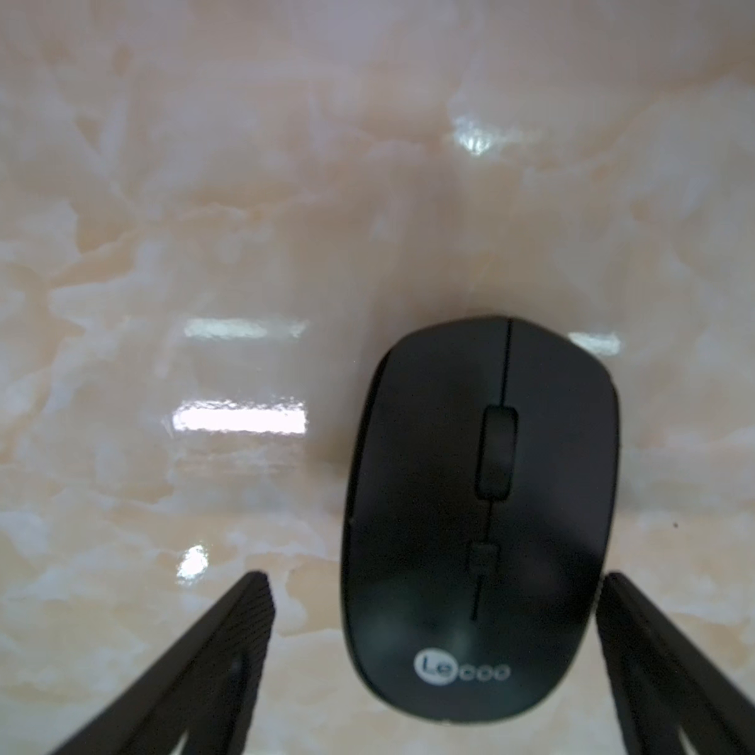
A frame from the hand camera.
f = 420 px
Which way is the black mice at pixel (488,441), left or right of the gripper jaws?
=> The black mice at pixel (488,441)? right.
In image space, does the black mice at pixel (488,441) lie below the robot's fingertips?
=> No.
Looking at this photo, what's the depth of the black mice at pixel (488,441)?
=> Its depth is about 3 in.
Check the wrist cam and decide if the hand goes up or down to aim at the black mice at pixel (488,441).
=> Looks like up.
